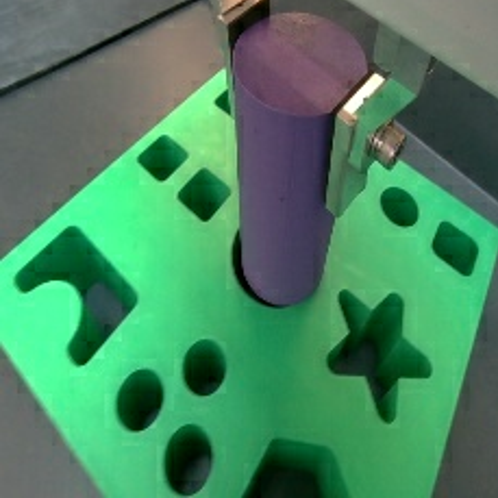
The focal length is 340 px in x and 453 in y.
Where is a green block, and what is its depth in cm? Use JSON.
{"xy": [116, 379], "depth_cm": 16.3}
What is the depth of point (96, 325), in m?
0.20
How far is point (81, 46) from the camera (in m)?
0.36
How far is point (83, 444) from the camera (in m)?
0.15
